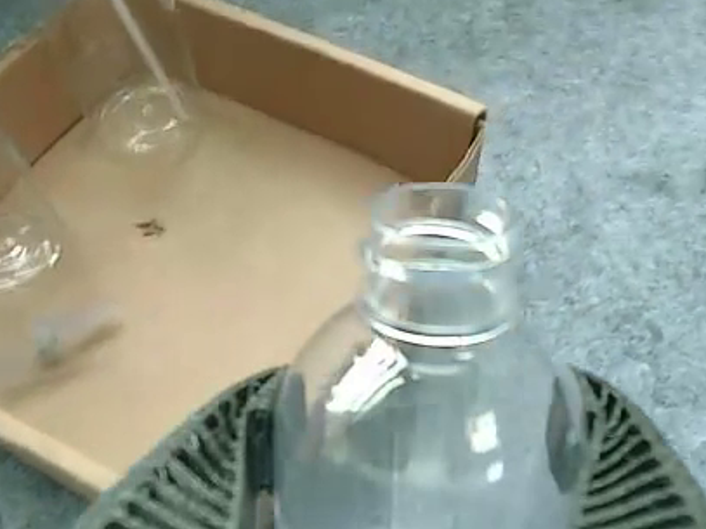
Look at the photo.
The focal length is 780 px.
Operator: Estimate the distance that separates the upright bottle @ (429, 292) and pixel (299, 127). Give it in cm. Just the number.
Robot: 21.2
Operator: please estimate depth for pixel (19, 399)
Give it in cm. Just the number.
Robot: 25.0
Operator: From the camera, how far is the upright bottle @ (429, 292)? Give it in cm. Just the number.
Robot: 10.7
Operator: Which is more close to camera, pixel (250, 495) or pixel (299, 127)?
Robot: pixel (250, 495)
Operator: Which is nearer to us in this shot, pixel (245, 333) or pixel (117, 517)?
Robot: pixel (117, 517)
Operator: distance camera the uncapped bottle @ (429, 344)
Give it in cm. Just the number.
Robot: 10.7
